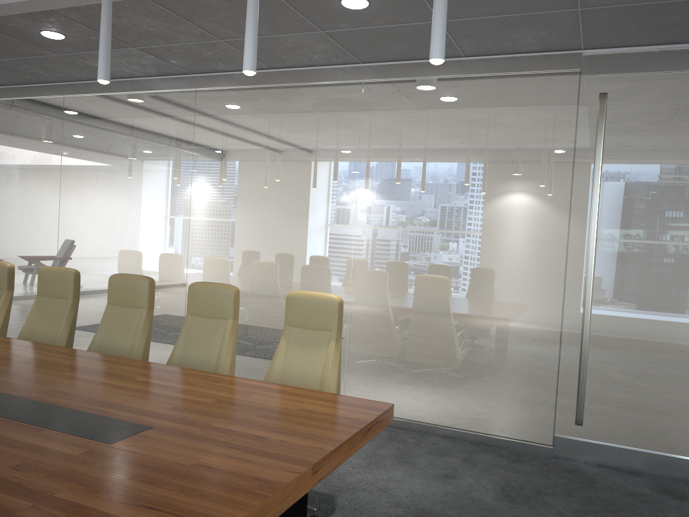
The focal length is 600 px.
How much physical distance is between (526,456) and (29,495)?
13.9 feet

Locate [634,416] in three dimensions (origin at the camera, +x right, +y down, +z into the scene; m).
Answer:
(2.42, 1.32, 4.98)

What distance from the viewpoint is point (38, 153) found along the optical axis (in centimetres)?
761

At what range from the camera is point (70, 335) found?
16.3 ft

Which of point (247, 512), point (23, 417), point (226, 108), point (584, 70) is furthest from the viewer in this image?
point (226, 108)

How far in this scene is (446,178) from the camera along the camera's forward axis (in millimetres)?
5551

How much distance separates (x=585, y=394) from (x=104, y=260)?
5488mm

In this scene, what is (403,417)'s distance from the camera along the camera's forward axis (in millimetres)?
5739

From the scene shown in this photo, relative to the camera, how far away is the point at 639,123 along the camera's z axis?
4.95 meters

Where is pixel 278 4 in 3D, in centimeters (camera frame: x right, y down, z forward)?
(-49, -189, 443)

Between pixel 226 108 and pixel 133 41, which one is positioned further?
pixel 226 108

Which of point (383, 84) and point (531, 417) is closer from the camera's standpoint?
point (531, 417)

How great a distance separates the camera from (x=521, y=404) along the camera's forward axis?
209 inches

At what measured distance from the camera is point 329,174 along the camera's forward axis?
6.02m

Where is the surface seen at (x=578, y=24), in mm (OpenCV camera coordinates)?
(1757, -1757, 4483)

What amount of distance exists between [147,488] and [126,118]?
5.84 metres

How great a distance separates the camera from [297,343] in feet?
13.8

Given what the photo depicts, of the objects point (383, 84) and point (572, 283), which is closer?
point (572, 283)

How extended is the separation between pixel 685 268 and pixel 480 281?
164 centimetres

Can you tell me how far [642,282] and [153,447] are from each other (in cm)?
414

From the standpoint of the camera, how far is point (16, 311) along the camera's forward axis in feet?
25.6

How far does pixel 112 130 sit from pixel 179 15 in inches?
109

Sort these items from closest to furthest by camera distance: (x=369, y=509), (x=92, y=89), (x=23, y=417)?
(x=23, y=417) → (x=369, y=509) → (x=92, y=89)
